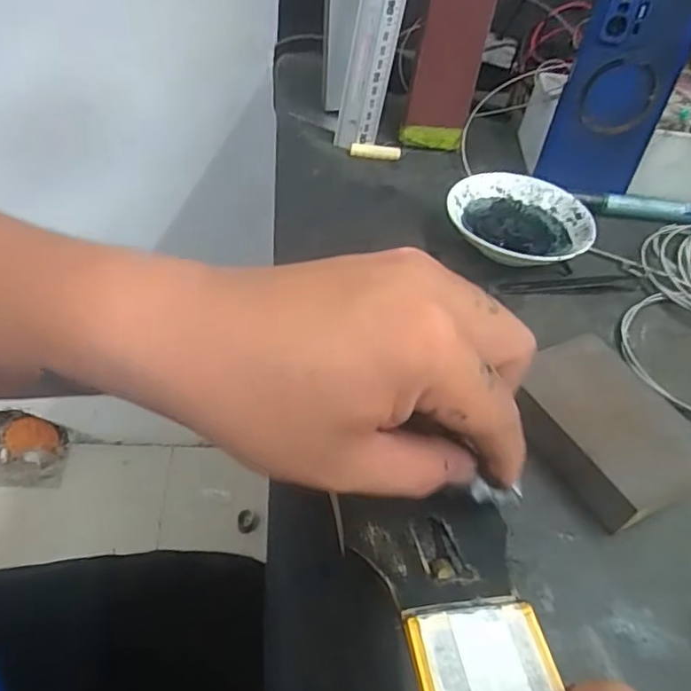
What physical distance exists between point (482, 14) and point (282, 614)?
0.482 m

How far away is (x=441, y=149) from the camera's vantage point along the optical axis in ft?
1.805

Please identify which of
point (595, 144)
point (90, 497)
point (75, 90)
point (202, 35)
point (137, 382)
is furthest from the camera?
point (90, 497)

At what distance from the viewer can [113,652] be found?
1.487ft

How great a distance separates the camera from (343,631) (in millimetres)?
267

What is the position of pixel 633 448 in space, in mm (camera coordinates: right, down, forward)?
(147, 53, 315)

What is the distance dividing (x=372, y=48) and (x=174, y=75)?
14.61 inches

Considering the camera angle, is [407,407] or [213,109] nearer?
[407,407]

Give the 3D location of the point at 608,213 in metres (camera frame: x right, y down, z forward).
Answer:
(0.212, -0.106, 0.507)

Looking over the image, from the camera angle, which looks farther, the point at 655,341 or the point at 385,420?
the point at 655,341

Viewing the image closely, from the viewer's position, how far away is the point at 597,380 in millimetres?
339

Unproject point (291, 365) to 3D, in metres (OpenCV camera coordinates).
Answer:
(-0.017, 0.006, 0.184)

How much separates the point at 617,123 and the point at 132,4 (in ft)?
1.791

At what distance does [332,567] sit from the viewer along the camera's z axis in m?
0.279

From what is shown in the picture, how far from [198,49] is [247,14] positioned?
0.079 meters

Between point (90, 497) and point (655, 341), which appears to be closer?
point (655, 341)

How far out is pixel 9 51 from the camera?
750mm

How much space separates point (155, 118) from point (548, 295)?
0.614m

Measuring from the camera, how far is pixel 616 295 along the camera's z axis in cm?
43.8

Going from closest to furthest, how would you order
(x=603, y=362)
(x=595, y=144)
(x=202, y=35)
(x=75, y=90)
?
(x=603, y=362), (x=595, y=144), (x=202, y=35), (x=75, y=90)

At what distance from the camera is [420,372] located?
18.2 cm

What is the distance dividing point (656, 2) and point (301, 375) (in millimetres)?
419

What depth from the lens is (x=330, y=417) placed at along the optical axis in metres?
0.188
